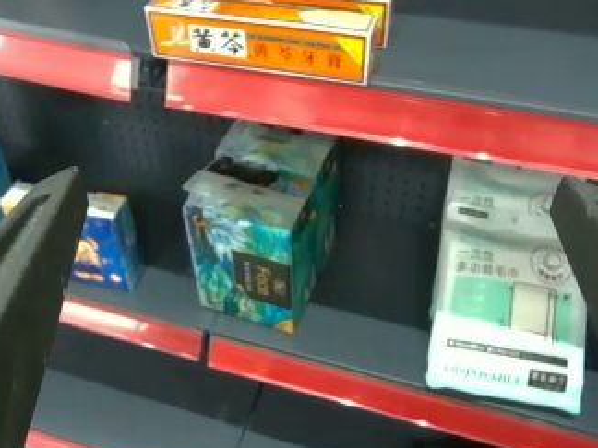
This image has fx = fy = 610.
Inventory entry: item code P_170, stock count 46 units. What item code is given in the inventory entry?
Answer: The item code is P_170.
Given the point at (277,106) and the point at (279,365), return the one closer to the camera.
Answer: The nearer one is the point at (277,106).
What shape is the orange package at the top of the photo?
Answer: It is a long rectangular box.
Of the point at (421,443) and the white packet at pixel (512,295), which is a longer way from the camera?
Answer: It would be the point at (421,443).
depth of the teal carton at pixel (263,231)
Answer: About 0.656 m.
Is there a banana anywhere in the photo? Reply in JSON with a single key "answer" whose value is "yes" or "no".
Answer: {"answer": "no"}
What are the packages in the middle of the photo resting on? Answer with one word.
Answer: Shelf
